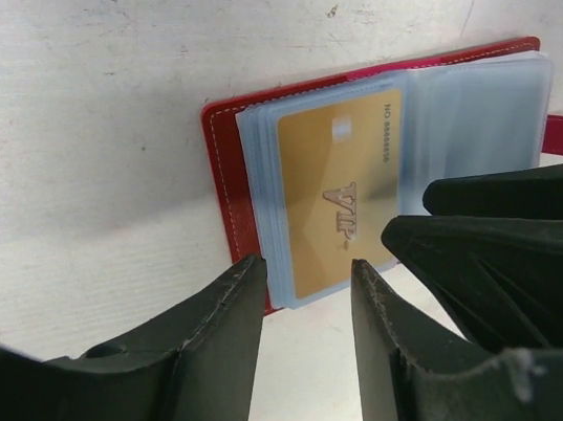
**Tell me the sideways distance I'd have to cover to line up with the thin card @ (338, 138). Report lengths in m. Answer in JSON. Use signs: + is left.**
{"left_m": -0.011}

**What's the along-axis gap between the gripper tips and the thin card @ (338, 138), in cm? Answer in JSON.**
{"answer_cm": 5.2}

